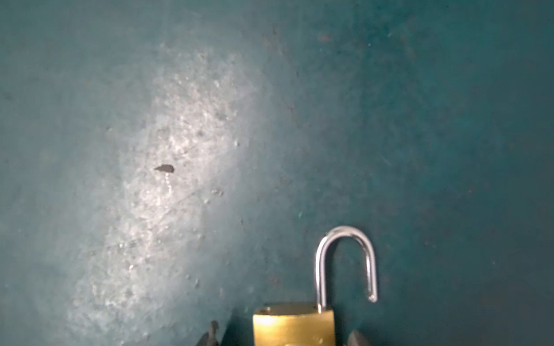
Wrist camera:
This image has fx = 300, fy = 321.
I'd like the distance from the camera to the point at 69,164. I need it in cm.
about 11.1 cm
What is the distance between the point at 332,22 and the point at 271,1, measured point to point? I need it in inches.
about 0.9 in
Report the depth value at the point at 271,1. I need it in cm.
about 10.8 cm
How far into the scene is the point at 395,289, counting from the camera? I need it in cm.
about 9.7 cm
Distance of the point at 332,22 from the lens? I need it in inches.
about 4.2 in
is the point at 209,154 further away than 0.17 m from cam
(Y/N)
N
